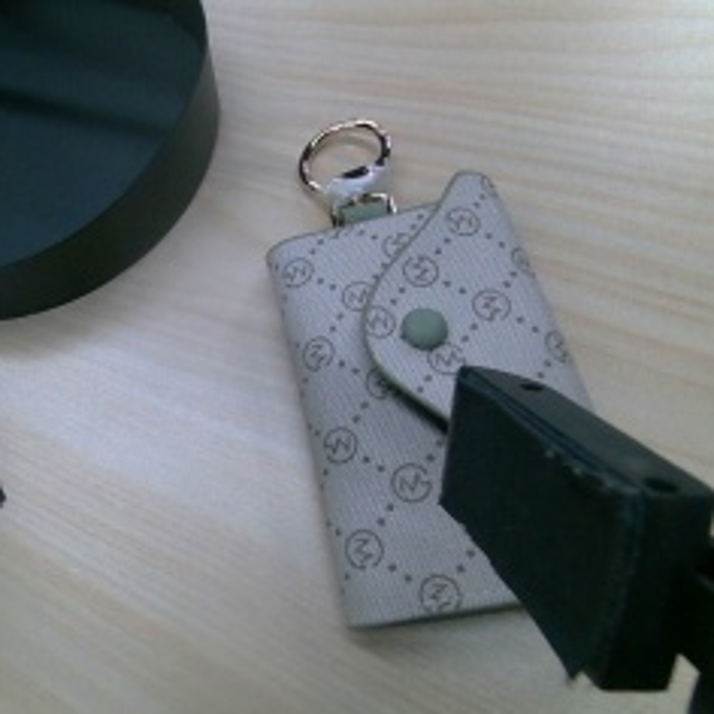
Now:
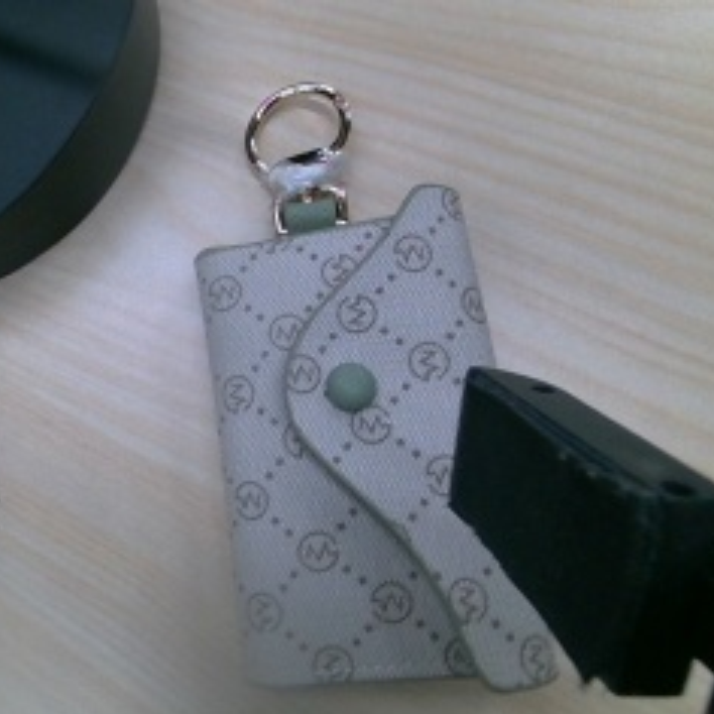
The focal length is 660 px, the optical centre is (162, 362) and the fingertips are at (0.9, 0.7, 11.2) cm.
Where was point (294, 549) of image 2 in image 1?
[388, 482]
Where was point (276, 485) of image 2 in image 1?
[364, 426]
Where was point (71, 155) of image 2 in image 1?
[145, 186]
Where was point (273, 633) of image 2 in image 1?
[376, 568]
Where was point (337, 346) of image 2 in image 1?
[407, 297]
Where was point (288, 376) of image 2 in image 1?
[366, 324]
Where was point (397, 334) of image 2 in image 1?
[459, 285]
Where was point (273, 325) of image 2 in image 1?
[345, 291]
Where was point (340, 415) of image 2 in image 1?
[418, 353]
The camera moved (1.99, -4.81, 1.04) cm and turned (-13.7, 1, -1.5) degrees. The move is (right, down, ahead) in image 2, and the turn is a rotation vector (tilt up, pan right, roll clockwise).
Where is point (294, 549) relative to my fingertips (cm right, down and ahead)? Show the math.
In image 1: (388, 482)
Lens distortion: small
Without the rotation = (388, 482) rotated by (13.7, -1, 1.5) degrees = (371, 328)
Parallax in y = 328 - 549 = -221 px
Pixels from centre = 328 - 362 = -34 px
Depth = (focal length * move down - pixels from centre * move ahead) / parallax = (660 * (-4.81) - (-34) * 1.04) / (-221) = (-3174.6 - (-35.36)) / (-221) = -3139.24 / (-221) = 14.2 cm
Right of the camera = (x - centre x) * depth / focal length = (294 - 162) * 14.2 / 660 = 2.8 cm
Down from the camera = (y - centre y) * depth / focal length = (549 - 362) * 14.2 / 660 = 4.0 cm
From the fingertips = (right, down, depth) - fingertips = (2.8, 4.0, 14.2) - (0.9, 0.7, 11.2) = (1.9, 3.3, 3.0) cm
Between the fingers? no
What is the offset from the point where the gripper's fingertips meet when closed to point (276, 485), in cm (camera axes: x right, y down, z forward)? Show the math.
In image 1: (364, 426)
Lens distortion: small
Without the rotation = (364, 426) rotated by (13.7, -1, 1.5) degrees = (353, 273)
Parallax in y = 273 - 485 = -212 px
Pixels from centre = 273 - 362 = -89 px
Depth = (focal length * move down - pixels from centre * move ahead) / parallax = (660 * (-4.81) - (-89) * 1.04) / (-212) = (-3174.6 - (-92.56)) / (-212) = -3082.04 / (-212) = 14.5 cm
Right of the camera = (x - centre x) * depth / focal length = (276 - 162) * 14.5 / 660 = 2.5 cm
Down from the camera = (y - centre y) * depth / focal length = (485 - 362) * 14.5 / 660 = 2.7 cm
From the fingertips = (right, down, depth) - fingertips = (2.5, 2.7, 14.5) - (0.9, 0.7, 11.2) = (1.6, 2.0, 3.3) cm
Between the fingers? no
